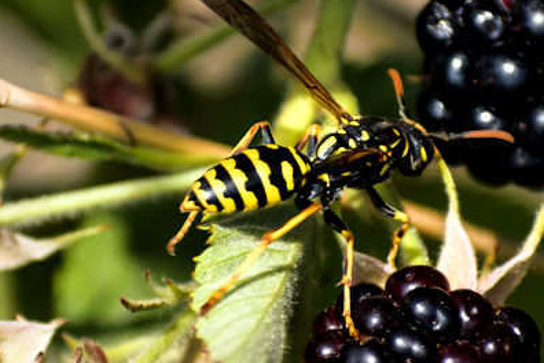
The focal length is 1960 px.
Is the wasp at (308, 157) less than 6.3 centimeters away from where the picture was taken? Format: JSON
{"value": false}

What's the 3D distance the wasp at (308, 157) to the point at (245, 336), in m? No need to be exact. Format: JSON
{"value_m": 0.02}

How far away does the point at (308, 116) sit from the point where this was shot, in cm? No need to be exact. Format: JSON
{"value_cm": 14}

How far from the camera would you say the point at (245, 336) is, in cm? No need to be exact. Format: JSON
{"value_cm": 12}

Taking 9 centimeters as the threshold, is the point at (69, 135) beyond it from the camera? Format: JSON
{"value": true}

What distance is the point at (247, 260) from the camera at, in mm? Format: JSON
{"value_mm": 128}

